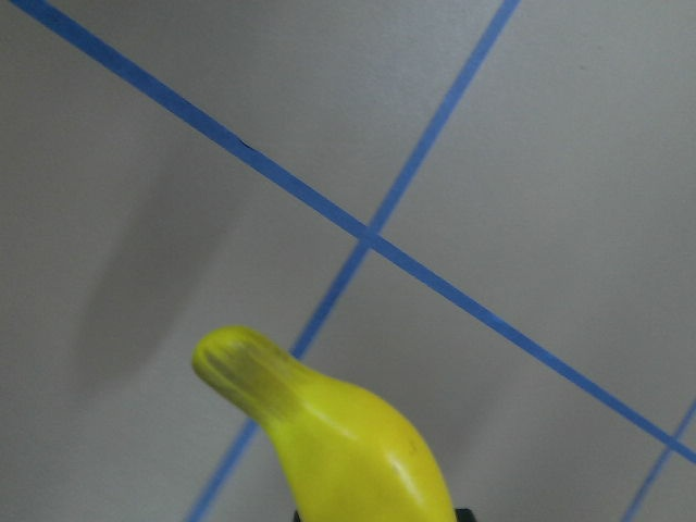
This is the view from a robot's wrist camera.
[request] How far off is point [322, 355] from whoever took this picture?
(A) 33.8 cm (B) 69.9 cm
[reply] (A)
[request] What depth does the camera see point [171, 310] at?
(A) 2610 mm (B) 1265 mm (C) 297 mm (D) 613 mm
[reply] (C)
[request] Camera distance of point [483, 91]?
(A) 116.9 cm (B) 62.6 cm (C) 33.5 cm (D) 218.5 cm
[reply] (C)
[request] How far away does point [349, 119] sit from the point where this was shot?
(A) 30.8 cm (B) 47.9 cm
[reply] (A)
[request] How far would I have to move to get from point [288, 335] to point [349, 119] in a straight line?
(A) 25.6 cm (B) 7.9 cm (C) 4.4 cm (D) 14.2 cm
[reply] (D)
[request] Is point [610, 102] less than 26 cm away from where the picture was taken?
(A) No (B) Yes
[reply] (A)
